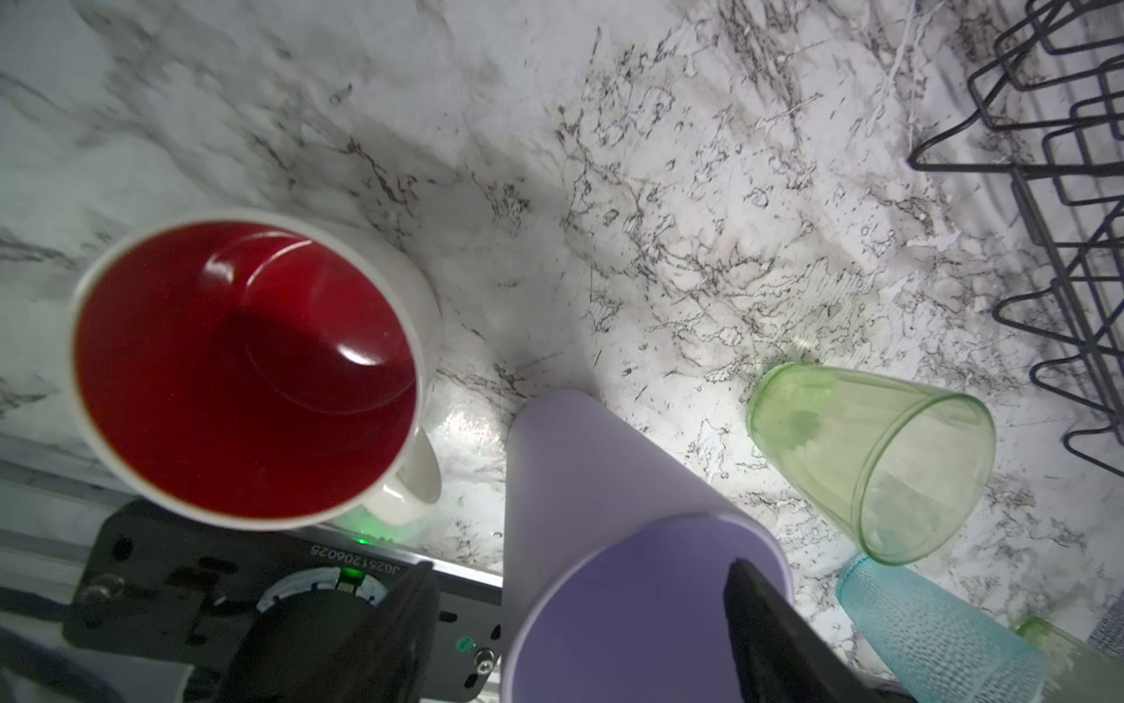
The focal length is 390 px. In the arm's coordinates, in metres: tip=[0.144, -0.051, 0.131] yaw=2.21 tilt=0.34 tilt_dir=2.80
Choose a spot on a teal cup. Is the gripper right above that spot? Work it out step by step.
Teal cup: pixel (931, 633)
Going straight down, the gripper lands at: (566, 564)
Gap right in the picture ≈ 0.271 m
Gap up in the picture ≈ -0.165 m
Picture right, in the arm's axes = (cos(yaw), sin(yaw)) = (cos(2.21), sin(2.21)) = (-0.597, 0.803)
Picture up, in the arm's axes = (-sin(yaw), cos(yaw)) = (-0.803, -0.597)
Move = gap right * picture right + gap up * picture up = 0.271 * (-0.597, 0.803) + (-0.165) * (-0.803, -0.597) = (-0.029, 0.316) m
Goal = tip + move = (0.144, -0.051) + (-0.029, 0.316) = (0.115, 0.265) m
Distance to move = sqrt((-0.029)^2 + 0.316^2) = 0.317 m
Lined up (within 0.02 m)? 0.317 >= 0.02, so no
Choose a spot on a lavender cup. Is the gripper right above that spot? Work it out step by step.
Lavender cup: pixel (607, 487)
Going straight down, the gripper lands at: (566, 564)
Gap right in the picture ≈ 0.017 m
Gap up in the picture ≈ 0.009 m
Picture right, in the arm's axes = (cos(yaw), sin(yaw)) = (cos(2.21), sin(2.21)) = (-0.597, 0.803)
Picture up, in the arm's axes = (-sin(yaw), cos(yaw)) = (-0.803, -0.597)
Move = gap right * picture right + gap up * picture up = 0.017 * (-0.597, 0.803) + 0.009 * (-0.803, -0.597) = (-0.017, 0.008) m
Goal = tip + move = (0.144, -0.051) + (-0.017, 0.008) = (0.127, -0.043) m
Distance to move = sqrt((-0.017)^2 + 0.008^2) = 0.019 m
Lined up (within 0.02 m)? 0.019 < 0.02, so yes
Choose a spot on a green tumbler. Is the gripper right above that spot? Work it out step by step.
Green tumbler: pixel (870, 450)
Going straight down, the gripper lands at: (566, 564)
Gap right in the picture ≈ 0.148 m
Gap up in the picture ≈ -0.008 m (measured in the arm's xy plane; from this camera angle, the point appears above the landing spot)
Picture right, in the arm's axes = (cos(yaw), sin(yaw)) = (cos(2.21), sin(2.21)) = (-0.597, 0.803)
Picture up, in the arm's axes = (-sin(yaw), cos(yaw)) = (-0.803, -0.597)
Move = gap right * picture right + gap up * picture up = 0.148 * (-0.597, 0.803) + (-0.008) * (-0.803, -0.597) = (-0.082, 0.124) m
Goal = tip + move = (0.144, -0.051) + (-0.082, 0.124) = (0.062, 0.073) m
Distance to move = sqrt((-0.082)^2 + 0.124^2) = 0.149 m
Lined up (within 0.02 m)? 0.149 >= 0.02, so no
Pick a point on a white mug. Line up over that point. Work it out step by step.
White mug: pixel (243, 365)
Going straight down, the gripper lands at: (566, 564)
Gap right in the picture ≈ -0.109 m
Gap up in the picture ≈ 0.028 m
Picture right, in the arm's axes = (cos(yaw), sin(yaw)) = (cos(2.21), sin(2.21)) = (-0.597, 0.803)
Picture up, in the arm's axes = (-sin(yaw), cos(yaw)) = (-0.803, -0.597)
Move = gap right * picture right + gap up * picture up = -0.109 * (-0.597, 0.803) + 0.028 * (-0.803, -0.597) = (0.043, -0.104) m
Goal = tip + move = (0.144, -0.051) + (0.043, -0.104) = (0.187, -0.155) m
Distance to move = sqrt(0.043^2 + (-0.104)^2) = 0.113 m
Lined up to begin with (within 0.02 m)? 0.113 >= 0.02, so no
